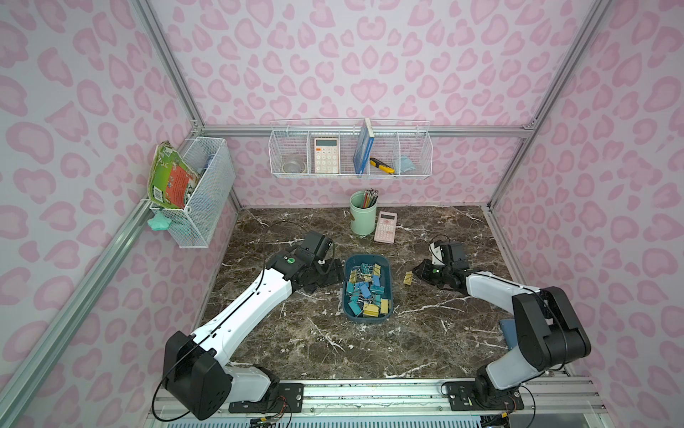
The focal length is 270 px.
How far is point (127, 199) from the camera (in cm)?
68.2
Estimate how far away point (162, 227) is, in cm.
62.8
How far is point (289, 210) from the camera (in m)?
1.23
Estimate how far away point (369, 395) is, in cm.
76.2
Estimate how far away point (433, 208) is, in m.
1.23
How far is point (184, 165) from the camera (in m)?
0.80
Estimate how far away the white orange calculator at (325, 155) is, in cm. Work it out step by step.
Edges: (325, 137), (325, 173)
Real size ≈ 12.7 cm
Apparent size = 173 − 137 = 36 px
Depth = focal length × real size / apparent size = 270 × 12.7 / 36 = 95.2 cm
